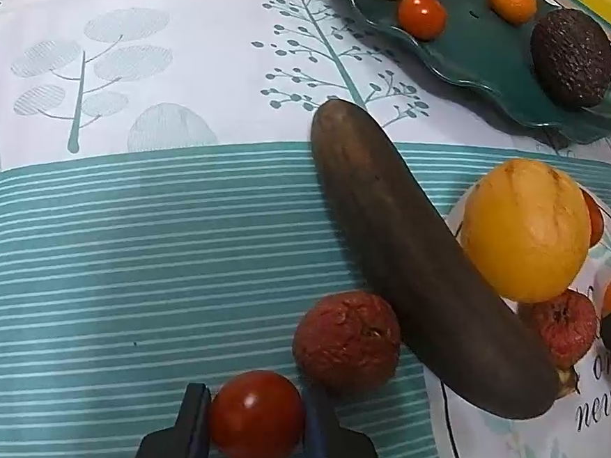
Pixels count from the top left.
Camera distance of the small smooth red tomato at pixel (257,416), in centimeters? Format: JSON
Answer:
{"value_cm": 10.3}
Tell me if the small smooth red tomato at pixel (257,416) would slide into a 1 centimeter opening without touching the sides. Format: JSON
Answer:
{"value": false}
